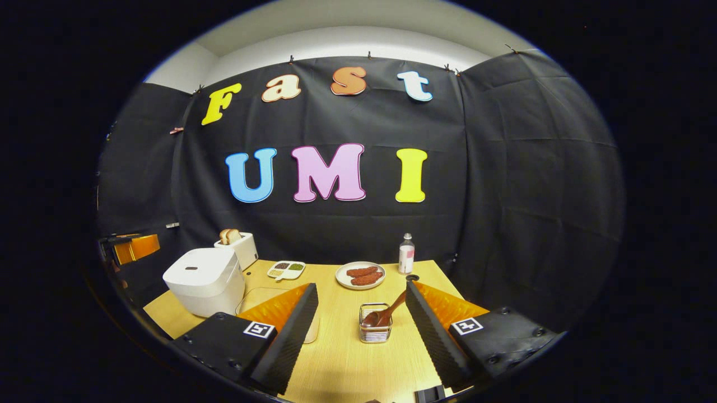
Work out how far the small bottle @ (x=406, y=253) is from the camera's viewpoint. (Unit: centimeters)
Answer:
I'd estimate 66.9 cm.
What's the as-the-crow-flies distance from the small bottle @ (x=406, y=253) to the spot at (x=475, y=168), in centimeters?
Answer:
My estimate is 66.3 cm.
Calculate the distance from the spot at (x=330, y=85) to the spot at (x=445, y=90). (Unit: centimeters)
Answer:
I get 71.9 cm.
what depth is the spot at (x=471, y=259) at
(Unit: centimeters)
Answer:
It's 83.3 cm away.
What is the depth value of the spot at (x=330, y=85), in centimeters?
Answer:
Maybe 77.1 cm.
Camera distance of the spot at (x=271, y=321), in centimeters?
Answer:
I'd estimate 7.4 cm.
